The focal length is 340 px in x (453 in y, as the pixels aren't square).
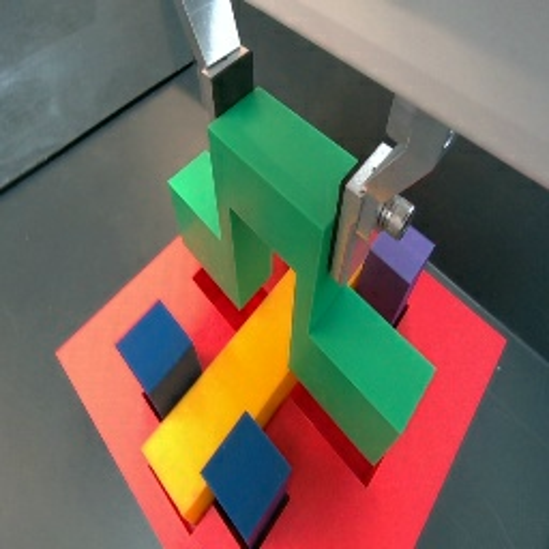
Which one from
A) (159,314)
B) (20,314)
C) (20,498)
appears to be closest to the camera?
(159,314)

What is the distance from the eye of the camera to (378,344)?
0.160 m

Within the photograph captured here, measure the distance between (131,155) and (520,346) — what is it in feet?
1.408

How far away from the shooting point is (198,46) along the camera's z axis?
133 mm

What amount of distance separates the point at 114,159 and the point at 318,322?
0.331 meters

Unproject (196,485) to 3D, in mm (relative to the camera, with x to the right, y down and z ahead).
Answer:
(-38, 83, 174)

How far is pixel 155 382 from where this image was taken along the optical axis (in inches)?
6.65

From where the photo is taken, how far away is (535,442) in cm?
26.2

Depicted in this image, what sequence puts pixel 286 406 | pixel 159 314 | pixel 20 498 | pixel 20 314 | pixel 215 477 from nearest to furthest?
pixel 215 477 < pixel 159 314 < pixel 286 406 < pixel 20 498 < pixel 20 314

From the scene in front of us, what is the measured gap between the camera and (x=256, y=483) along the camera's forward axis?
149 millimetres

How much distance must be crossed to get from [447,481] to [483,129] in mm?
250

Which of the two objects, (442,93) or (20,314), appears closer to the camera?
(442,93)

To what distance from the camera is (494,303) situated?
0.992ft

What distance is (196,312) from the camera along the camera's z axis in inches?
9.76

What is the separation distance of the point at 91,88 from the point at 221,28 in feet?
1.150

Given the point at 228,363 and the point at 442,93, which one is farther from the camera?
the point at 228,363

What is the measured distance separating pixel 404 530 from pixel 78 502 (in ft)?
0.733

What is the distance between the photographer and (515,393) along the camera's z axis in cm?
27.8

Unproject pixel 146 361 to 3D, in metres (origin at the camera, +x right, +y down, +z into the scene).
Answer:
(-0.063, 0.034, 0.174)

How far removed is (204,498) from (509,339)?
28.2cm

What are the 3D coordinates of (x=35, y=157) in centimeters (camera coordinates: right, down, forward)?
(-26.9, -10.1, 38.2)

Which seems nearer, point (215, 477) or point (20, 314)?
point (215, 477)

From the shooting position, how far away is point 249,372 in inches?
7.87
